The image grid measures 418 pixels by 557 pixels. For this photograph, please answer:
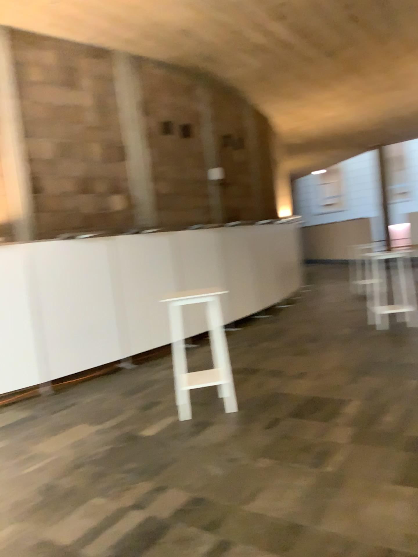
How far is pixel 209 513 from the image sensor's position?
2.77 metres

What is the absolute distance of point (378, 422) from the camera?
3.76 m

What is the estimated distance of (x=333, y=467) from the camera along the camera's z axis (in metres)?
3.12

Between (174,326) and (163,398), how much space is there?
1.16 metres

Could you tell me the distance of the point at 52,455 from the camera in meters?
3.88

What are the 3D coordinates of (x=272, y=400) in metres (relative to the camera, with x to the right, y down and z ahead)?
(0.62, 1.25, 4.48)

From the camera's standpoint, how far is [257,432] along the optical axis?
12.5ft

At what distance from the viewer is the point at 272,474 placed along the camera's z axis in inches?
123

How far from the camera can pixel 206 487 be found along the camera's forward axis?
10.0ft

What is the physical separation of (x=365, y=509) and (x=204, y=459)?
125 centimetres

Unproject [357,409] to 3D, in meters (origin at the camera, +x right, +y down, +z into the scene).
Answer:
(1.31, 1.21, 4.05)

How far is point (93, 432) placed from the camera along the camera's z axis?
4.23 metres

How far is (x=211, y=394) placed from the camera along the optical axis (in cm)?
491

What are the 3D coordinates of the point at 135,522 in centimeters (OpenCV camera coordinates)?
(-44, 151, 278)
